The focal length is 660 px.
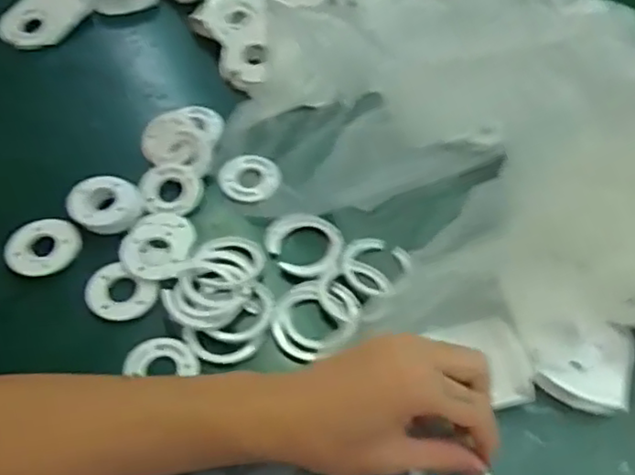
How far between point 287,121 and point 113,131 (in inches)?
5.87

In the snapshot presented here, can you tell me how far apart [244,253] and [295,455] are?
0.163m

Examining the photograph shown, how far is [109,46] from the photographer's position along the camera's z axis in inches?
23.05

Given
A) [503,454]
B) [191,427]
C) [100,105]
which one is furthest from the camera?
[100,105]

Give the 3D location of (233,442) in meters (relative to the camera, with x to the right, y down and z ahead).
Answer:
(-0.044, 0.108, 0.345)

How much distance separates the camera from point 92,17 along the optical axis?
600mm

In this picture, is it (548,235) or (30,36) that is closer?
(548,235)

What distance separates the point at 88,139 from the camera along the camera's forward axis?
55.6 centimetres

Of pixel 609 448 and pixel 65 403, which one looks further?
pixel 609 448

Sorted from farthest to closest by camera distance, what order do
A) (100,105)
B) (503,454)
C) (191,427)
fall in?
(100,105) > (503,454) > (191,427)

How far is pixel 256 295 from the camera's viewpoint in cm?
45.1

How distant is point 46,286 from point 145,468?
15.3cm

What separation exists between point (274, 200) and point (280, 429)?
0.198m

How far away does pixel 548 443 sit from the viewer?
0.399 meters

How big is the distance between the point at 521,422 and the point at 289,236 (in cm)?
20.0

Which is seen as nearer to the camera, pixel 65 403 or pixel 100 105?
pixel 65 403

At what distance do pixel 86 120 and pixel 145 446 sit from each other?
1.038 feet

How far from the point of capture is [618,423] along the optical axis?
40.8 cm

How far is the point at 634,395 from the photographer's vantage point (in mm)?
416

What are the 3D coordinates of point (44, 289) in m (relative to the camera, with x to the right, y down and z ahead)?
(-0.181, 0.034, 0.433)

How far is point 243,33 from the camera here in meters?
0.569

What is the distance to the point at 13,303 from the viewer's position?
0.430 m

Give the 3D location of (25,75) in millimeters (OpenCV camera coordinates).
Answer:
(-253, -140, 567)
